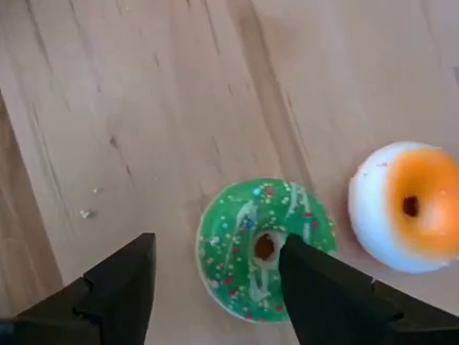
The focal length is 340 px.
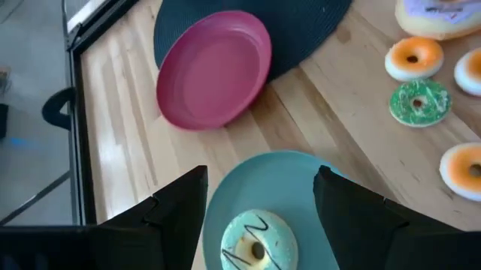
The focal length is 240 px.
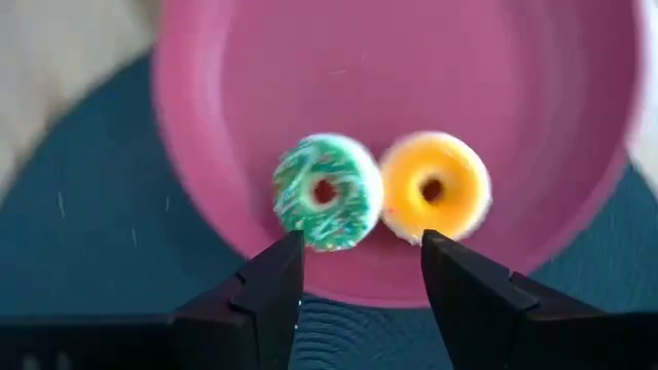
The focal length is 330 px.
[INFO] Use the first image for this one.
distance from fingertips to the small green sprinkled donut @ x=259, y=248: 0.012 metres.
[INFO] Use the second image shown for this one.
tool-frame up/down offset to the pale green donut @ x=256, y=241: 0.133 metres down.
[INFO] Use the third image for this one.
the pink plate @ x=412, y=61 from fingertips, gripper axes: 0.027 metres to the right, 0.055 metres up and 0.074 metres forward.
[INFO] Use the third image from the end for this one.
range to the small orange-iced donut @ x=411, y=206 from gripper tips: 0.065 metres.
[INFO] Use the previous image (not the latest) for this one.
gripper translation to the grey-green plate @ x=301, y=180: 0.055 metres to the right, 0.083 metres down and 0.144 metres forward.
